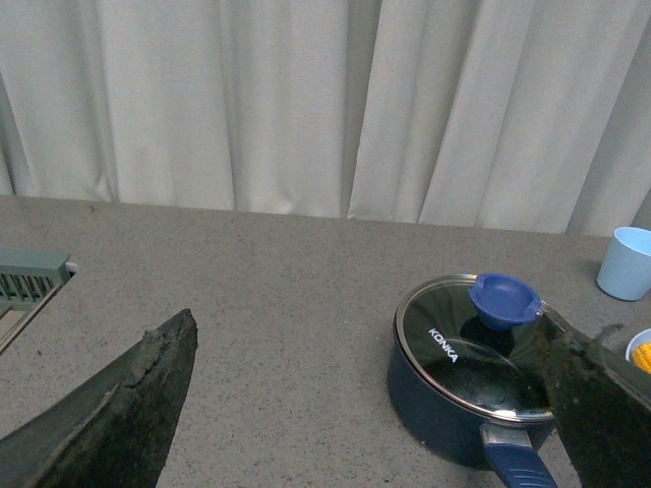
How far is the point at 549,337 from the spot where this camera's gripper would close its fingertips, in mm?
42

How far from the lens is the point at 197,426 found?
1.220 feet

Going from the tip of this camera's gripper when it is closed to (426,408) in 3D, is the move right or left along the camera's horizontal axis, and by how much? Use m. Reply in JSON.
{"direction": "right", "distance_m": 0.076}

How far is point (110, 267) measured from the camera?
56.3cm

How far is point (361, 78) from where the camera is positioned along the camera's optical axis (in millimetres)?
594

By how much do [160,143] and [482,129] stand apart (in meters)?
0.51

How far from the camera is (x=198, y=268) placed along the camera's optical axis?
22.42 inches

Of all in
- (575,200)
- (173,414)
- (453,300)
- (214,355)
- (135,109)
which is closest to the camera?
(173,414)

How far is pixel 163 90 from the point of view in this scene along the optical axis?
604 mm

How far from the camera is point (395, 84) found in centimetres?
57.3

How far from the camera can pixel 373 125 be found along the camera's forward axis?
0.60 m

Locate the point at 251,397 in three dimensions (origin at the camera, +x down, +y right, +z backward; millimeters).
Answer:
(145, -73, -403)

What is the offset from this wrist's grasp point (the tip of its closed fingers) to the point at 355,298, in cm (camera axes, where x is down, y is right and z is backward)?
(4.4, 3.0, -43.6)

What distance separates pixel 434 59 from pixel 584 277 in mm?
398

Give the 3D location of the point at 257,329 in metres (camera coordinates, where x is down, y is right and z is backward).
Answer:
(0.093, -0.079, -0.480)

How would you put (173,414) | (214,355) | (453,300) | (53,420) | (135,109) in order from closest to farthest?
(53,420), (173,414), (453,300), (214,355), (135,109)

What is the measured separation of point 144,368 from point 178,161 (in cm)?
64.8

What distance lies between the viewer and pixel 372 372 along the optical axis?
1.439ft

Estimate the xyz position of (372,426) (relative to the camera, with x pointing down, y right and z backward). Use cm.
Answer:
(16.7, 4.5, -38.5)

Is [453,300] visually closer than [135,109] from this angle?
Yes

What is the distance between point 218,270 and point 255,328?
12.7 centimetres

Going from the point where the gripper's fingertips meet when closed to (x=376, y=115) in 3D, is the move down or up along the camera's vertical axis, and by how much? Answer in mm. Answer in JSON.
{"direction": "up", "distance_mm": 217}

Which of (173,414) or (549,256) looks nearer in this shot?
(173,414)

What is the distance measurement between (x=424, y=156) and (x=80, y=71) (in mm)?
546

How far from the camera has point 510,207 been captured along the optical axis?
0.70m

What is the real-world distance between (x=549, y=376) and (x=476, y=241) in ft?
2.06

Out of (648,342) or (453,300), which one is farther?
(648,342)
